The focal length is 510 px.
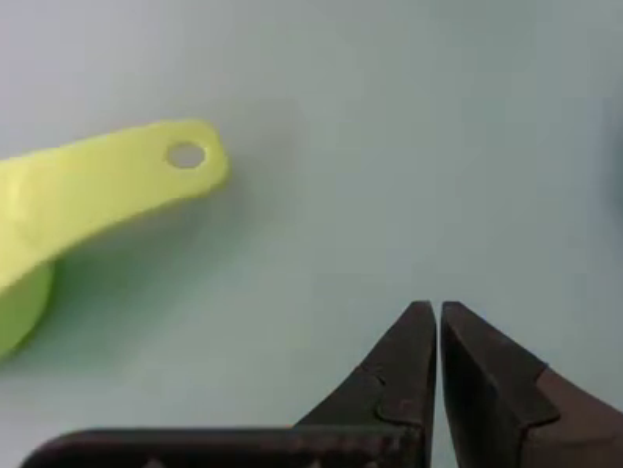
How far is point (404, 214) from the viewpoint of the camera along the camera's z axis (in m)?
0.159

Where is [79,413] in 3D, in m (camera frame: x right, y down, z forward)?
(-0.073, 0.057, 0.174)

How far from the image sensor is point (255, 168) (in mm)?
182

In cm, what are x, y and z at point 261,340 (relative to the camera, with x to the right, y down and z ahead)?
(-1.5, 3.3, 16.2)

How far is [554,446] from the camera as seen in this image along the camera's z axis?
0.151 ft

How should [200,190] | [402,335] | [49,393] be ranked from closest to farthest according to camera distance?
[402,335] → [200,190] → [49,393]

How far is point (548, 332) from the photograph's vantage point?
135mm

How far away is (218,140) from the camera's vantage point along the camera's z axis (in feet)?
0.550

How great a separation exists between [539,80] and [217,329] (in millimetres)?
132

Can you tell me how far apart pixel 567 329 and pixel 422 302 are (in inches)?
2.34

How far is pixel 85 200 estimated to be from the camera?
162mm

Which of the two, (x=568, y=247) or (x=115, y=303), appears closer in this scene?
(x=568, y=247)

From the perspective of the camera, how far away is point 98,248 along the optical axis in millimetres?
192

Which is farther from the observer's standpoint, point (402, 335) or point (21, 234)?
point (21, 234)

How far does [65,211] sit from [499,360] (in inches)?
5.34

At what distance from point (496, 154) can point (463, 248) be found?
3.3 centimetres

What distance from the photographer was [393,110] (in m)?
0.172

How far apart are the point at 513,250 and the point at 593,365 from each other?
3.9 centimetres

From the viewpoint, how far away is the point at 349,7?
0.191 meters

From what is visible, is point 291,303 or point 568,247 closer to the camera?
point 568,247

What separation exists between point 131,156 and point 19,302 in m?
0.058

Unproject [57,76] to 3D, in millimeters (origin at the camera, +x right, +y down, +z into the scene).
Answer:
(-103, -65, 226)

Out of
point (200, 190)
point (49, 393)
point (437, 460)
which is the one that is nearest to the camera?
point (437, 460)
